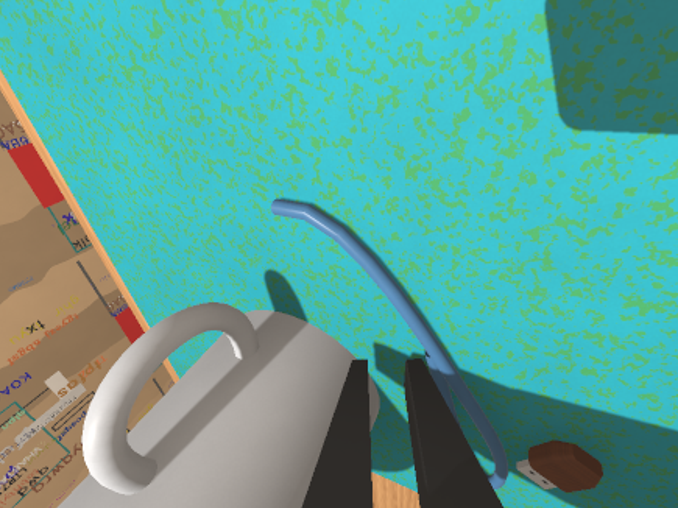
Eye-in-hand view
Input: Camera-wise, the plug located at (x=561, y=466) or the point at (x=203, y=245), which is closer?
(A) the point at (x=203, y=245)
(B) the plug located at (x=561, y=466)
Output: B
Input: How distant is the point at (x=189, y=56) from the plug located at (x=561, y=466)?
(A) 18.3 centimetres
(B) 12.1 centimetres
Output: A
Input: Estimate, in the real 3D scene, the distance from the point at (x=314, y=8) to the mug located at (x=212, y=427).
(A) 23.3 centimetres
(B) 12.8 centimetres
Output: B
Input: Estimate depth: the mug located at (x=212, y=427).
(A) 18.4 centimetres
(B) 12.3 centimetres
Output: B
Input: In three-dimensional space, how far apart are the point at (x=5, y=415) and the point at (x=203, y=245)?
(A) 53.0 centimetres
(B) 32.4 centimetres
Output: A
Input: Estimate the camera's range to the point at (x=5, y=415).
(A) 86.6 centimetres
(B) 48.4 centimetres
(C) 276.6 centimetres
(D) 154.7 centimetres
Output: B
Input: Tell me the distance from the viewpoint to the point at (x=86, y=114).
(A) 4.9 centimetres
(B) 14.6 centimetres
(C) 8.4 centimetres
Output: B
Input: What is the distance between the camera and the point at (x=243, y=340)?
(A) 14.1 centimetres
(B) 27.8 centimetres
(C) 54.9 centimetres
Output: A
